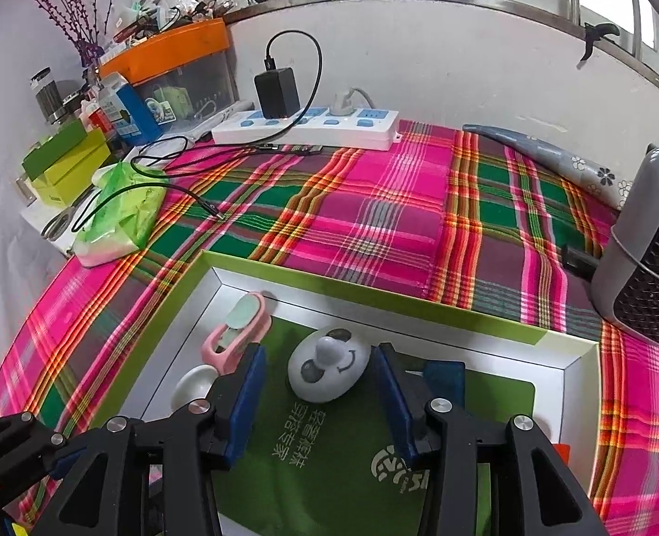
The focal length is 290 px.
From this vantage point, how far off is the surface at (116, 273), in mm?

~221 mm

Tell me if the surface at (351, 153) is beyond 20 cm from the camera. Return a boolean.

true

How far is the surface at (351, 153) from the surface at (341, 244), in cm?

~14.1 cm

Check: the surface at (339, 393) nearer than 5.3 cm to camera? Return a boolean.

false

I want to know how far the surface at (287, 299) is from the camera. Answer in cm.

~17.0 cm

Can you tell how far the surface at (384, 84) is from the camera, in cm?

~43.7 cm

